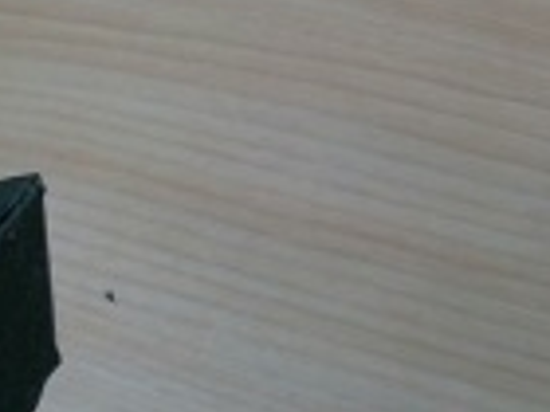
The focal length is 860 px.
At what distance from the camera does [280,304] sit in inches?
6.59

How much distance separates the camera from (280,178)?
0.187 metres

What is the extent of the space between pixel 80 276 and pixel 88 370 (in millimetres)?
22

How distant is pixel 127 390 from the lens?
159mm

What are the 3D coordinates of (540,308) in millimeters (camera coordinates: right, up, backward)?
(51, -19, -162)

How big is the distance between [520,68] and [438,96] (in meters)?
0.022

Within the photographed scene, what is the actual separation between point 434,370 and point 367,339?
0.014 m

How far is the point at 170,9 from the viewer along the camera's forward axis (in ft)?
0.738

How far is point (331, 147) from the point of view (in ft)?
0.626

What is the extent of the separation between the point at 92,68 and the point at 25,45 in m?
0.022

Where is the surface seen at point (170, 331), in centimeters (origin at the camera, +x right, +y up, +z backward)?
(-2.0, -2.4, -16.6)

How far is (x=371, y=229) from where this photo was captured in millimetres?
176

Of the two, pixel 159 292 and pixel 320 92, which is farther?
pixel 320 92

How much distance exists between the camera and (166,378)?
16.0cm

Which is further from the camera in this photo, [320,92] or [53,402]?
[320,92]

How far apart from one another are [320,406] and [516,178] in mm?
66

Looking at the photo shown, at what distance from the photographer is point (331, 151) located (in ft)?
0.624

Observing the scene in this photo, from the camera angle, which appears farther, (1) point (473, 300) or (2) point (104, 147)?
(2) point (104, 147)

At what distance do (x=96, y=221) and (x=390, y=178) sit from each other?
64mm

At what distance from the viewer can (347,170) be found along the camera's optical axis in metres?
0.187

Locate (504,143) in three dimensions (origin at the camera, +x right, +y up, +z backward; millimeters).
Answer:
(51, 14, -188)
